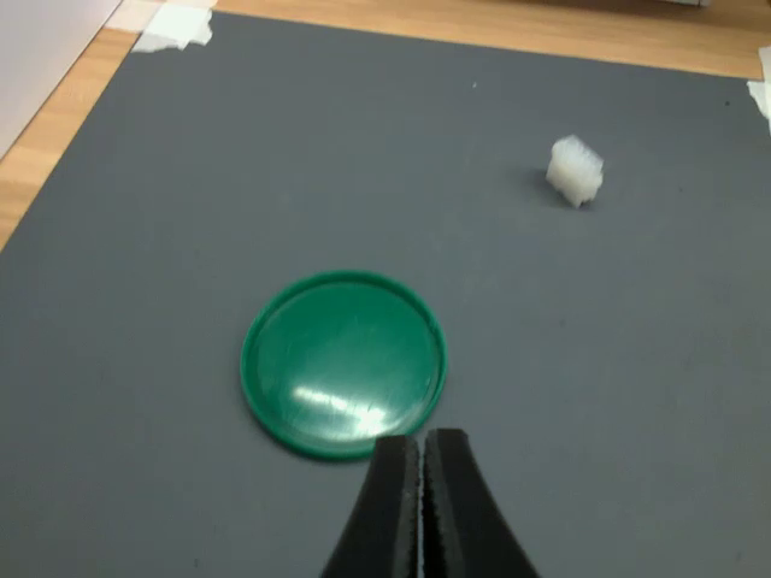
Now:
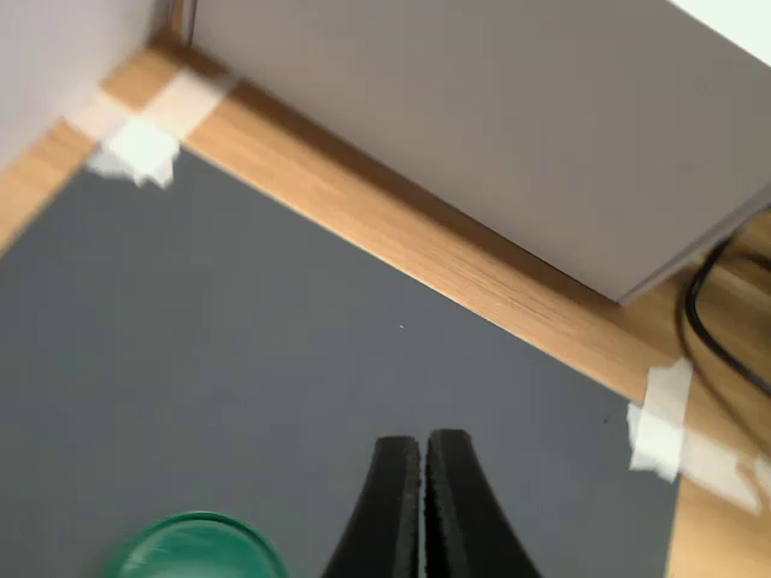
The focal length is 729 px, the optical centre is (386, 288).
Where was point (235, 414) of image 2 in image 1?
[333, 198]
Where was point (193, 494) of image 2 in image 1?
[314, 268]
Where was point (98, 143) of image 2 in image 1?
[139, 33]
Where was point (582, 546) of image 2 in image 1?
[740, 213]
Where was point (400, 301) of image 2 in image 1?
[466, 69]
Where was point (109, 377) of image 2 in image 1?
[205, 199]
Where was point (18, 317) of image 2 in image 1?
[110, 176]
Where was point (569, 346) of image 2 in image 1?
[661, 55]
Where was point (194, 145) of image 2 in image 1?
[224, 8]
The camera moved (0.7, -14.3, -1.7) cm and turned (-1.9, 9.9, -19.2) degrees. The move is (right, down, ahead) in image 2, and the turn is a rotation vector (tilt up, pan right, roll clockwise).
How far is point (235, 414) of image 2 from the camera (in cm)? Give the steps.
In image 1: (333, 198)
Lens distortion: small
Corrected for the turn = (333, 198) rotated by (1.9, -9.9, 19.2) degrees = (243, 137)
Parallax in y = 137 − 414 = -277 px
Pixels from centre = 137 − 288 = -151 px
Depth = (focal length × move down − pixels from centre × move ahead) / parallax = (729 × (-14.3) − (-151) × (-1.7)) / (-277) = (-10424.7 − 256.7) / (-277) = -10681.4 / (-277) = 38.6 cm
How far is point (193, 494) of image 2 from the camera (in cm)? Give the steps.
In image 1: (314, 268)
Lens distortion: small
Corrected for the turn = (314, 268) rotated by (1.9, -9.9, 19.2) degrees = (201, 198)
Parallax in y = 198 − 494 = -296 px
Pixels from centre = 198 − 288 = -90 px
Depth = (focal length × move down − pixels from centre × move ahead) / parallax = (729 × (-14.3) − (-90) × (-1.7)) / (-296) = (-10424.7 − 153) / (-296) = -10577.7 / (-296) = 35.7 cm
